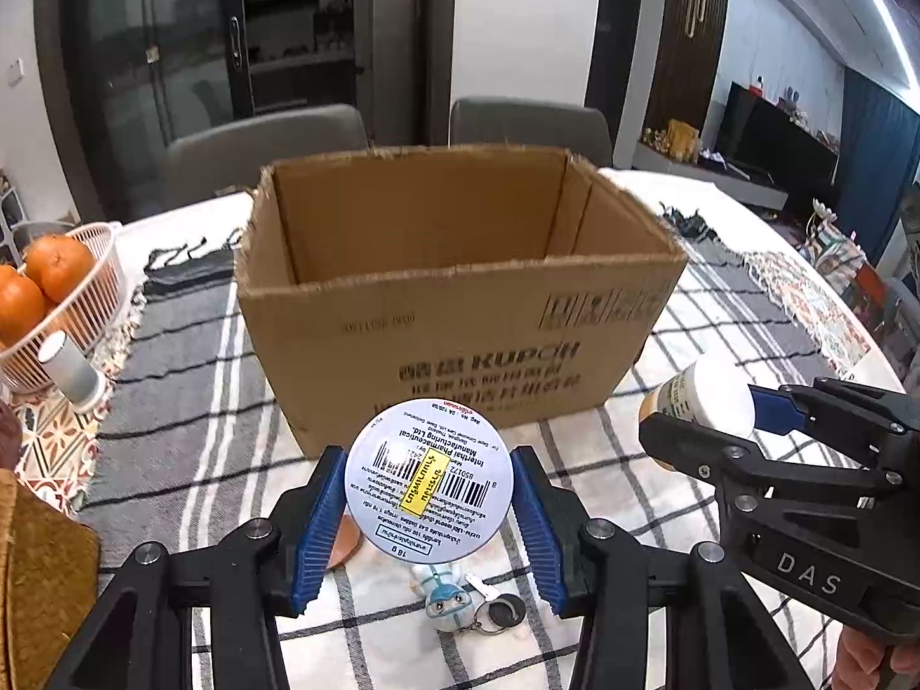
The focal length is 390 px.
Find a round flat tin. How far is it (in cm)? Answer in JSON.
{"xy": [430, 487], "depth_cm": 10.4}
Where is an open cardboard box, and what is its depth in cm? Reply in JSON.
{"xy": [465, 319], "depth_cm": 17.5}
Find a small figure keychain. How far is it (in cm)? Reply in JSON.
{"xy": [452, 602], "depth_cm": 17.6}
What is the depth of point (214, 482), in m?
0.237
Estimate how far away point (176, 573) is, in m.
0.062
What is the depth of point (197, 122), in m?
1.108
